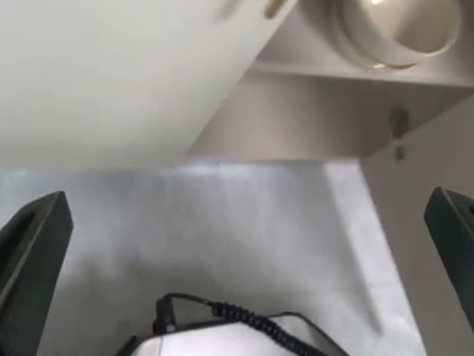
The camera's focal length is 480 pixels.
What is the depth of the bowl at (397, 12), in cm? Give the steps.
Physical size ~ 16.3 cm
Opposite edges: (332, 12), (461, 12)
Apparent size = 461 - 332 = 129 px
Depth = focal length * physical size / apparent size = 480 * 16.3 / 129 = 60.7 cm
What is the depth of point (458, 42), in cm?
66.5
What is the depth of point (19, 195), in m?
0.825
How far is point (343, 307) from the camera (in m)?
1.011
